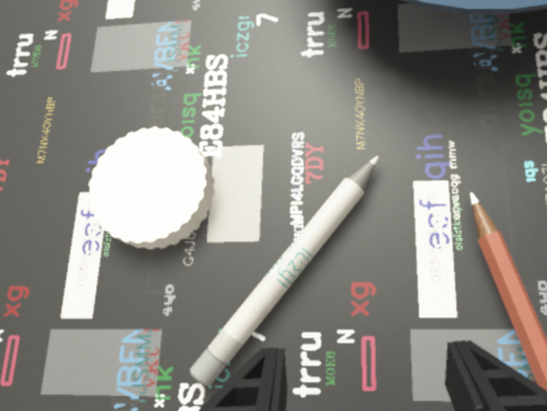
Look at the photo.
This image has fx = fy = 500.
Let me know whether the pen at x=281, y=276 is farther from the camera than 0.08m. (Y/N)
Y
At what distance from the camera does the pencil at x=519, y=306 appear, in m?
0.177m
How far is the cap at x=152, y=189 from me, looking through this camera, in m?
0.223m
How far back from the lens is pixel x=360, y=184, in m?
0.207m
